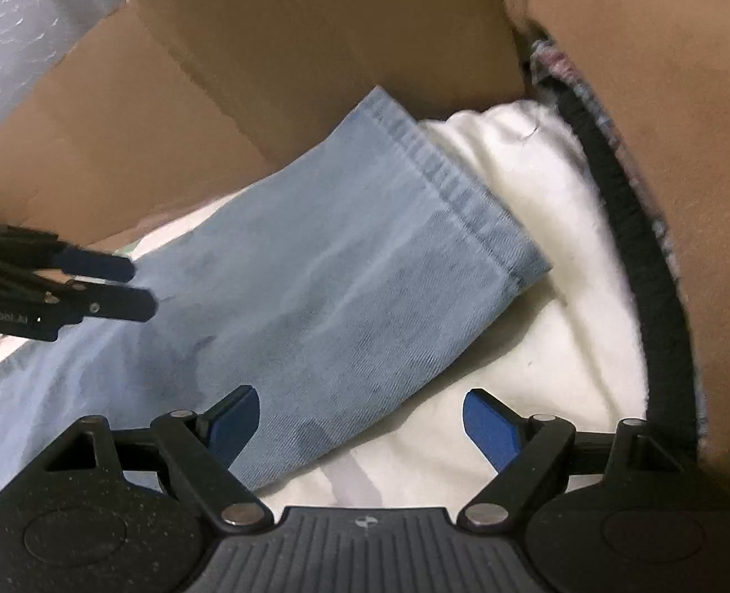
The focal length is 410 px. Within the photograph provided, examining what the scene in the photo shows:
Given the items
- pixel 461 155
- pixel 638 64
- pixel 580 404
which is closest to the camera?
pixel 638 64

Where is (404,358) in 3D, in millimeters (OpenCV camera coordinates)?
(16, 26, 170)

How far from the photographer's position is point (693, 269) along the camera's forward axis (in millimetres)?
73

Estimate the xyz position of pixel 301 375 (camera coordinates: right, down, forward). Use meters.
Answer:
(-0.030, 0.037, 0.191)

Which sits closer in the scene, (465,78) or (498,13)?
(498,13)

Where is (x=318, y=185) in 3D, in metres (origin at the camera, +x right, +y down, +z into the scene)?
(-0.031, -0.073, 0.263)

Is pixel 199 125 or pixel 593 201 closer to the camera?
pixel 593 201

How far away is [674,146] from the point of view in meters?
0.08

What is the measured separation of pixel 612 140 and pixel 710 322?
0.188 ft

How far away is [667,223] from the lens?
7.9 centimetres

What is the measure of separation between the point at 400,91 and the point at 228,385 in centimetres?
21.8

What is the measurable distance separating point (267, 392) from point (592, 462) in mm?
156

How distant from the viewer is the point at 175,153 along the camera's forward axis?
1.045ft

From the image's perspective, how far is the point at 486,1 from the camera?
194 millimetres

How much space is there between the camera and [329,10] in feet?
0.68

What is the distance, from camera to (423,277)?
18.5cm

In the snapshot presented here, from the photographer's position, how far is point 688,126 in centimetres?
7.3

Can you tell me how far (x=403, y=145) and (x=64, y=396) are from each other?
0.31 meters

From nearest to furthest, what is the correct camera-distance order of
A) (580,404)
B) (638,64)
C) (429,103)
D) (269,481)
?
(638,64) < (580,404) < (269,481) < (429,103)

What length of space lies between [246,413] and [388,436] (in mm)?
75

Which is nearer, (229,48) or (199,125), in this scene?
(229,48)

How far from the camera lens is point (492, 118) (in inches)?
9.20

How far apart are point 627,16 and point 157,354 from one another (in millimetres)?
294
